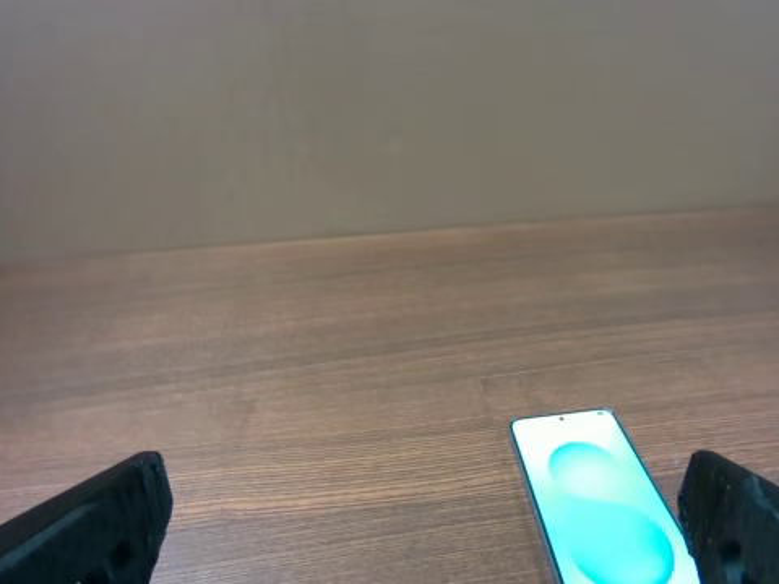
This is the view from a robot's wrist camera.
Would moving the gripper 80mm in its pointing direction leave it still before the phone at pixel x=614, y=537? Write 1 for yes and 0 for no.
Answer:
1
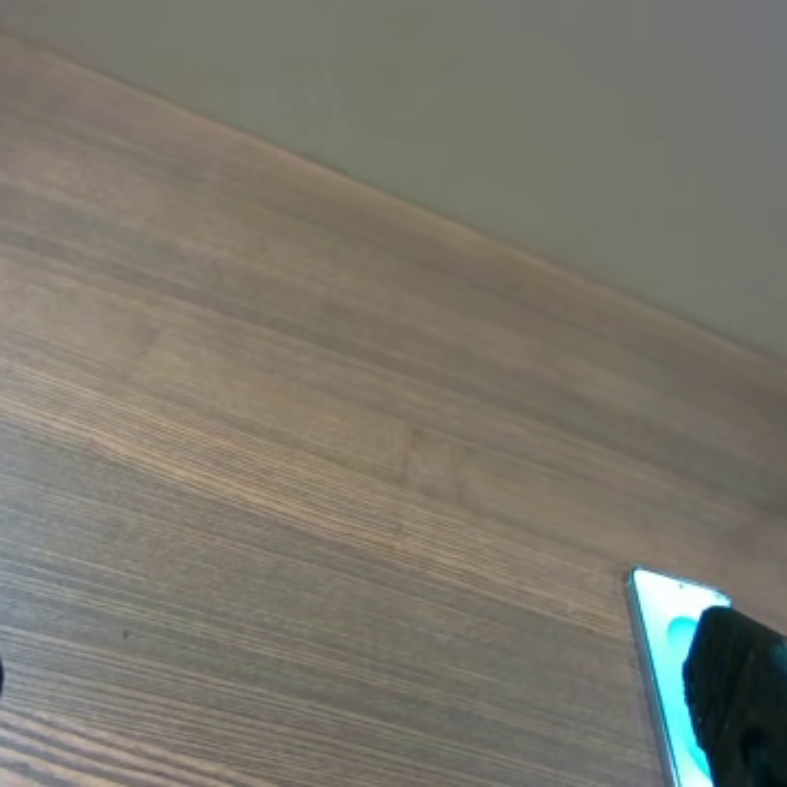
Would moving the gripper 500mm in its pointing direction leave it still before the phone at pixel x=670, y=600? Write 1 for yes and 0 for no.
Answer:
0
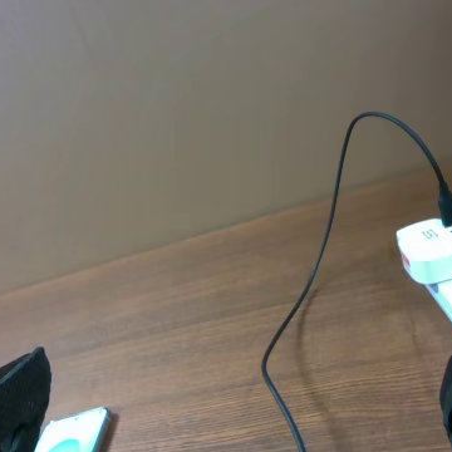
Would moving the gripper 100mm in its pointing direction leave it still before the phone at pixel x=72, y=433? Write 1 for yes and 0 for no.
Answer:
1
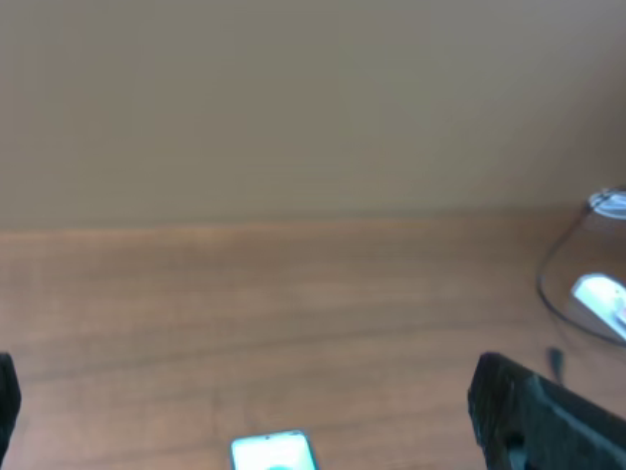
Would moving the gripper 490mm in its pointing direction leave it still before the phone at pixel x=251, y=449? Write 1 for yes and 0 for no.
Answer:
0
